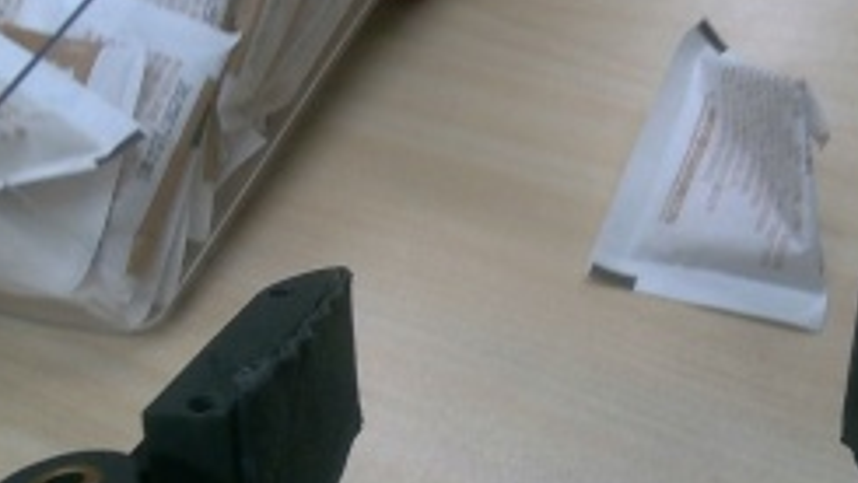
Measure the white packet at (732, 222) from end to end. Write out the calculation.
Actual size ~ 4.8 cm
Edge pixels: (702, 301), (788, 79)
Size in the image = sqrt((788 - 702)**2 + (301 - 79)**2) = 238 px
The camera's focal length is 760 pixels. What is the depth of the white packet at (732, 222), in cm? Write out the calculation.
Distance from the camera = focal length * actual size / size in the image = 760 * 4.8 / 238 = 15.3 cm
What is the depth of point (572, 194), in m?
0.18
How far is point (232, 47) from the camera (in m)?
0.15
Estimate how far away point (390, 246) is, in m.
0.17
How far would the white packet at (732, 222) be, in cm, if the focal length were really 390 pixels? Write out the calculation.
Distance from the camera = focal length * actual size / size in the image = 390 * 4.8 / 238 = 7.9 cm
